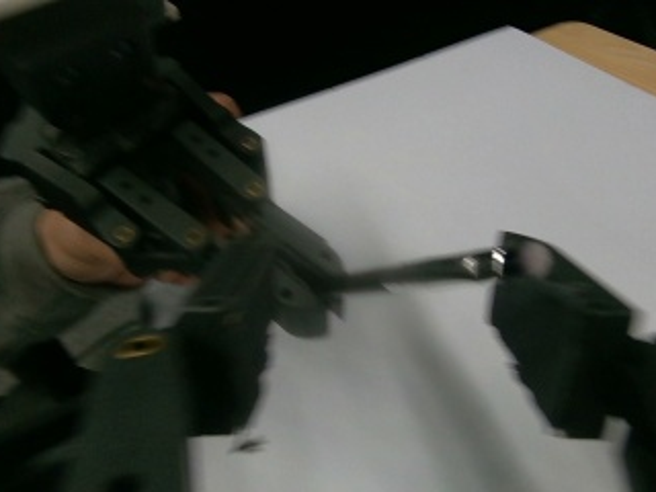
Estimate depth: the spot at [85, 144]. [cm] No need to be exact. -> about 16 cm
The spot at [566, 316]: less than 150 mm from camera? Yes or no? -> yes
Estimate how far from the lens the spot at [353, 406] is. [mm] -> about 267 mm
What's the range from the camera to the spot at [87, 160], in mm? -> about 156 mm
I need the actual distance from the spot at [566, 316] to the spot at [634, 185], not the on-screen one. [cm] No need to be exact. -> about 33 cm
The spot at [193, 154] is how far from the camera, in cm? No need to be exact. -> about 16 cm
